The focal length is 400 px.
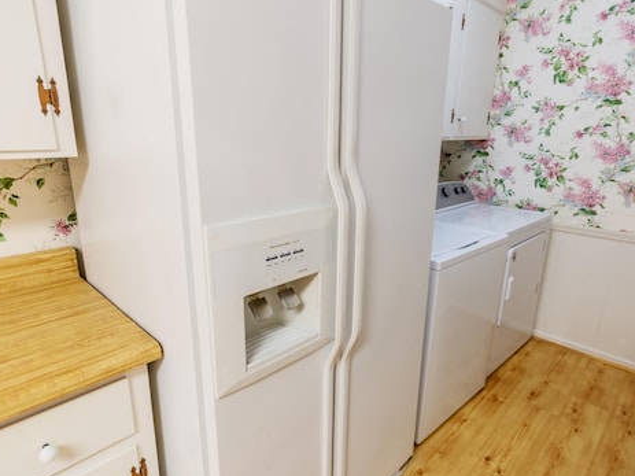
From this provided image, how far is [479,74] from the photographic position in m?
2.36

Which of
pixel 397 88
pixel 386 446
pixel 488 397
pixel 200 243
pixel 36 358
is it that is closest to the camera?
pixel 200 243

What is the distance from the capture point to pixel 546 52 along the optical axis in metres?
2.45

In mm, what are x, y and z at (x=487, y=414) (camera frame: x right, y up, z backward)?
(876, -916, -2061)

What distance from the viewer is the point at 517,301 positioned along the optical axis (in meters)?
2.36

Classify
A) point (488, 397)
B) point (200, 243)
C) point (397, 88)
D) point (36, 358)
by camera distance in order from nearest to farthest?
1. point (200, 243)
2. point (36, 358)
3. point (397, 88)
4. point (488, 397)

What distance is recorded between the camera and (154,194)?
32.1 inches

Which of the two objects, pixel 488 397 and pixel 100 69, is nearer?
pixel 100 69

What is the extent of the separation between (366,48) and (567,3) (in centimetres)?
209

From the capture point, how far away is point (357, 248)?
1046mm

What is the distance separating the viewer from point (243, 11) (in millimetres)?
720

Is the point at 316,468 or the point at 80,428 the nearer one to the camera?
the point at 80,428

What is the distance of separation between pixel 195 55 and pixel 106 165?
1.63 feet

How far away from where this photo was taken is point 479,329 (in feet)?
6.50

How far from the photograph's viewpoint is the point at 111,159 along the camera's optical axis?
98 cm

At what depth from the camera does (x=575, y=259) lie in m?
2.57

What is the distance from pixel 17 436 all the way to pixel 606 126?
2925 mm

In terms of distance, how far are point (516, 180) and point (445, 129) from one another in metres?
0.83

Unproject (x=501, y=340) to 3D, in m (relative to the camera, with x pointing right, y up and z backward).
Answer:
(1.07, -0.60, -2.35)

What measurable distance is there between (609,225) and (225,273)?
2.53 m

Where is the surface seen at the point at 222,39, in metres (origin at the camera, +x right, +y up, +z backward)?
(-0.17, 0.35, -0.70)

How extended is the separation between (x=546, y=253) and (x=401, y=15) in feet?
7.02

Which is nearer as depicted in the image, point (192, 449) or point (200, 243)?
point (200, 243)
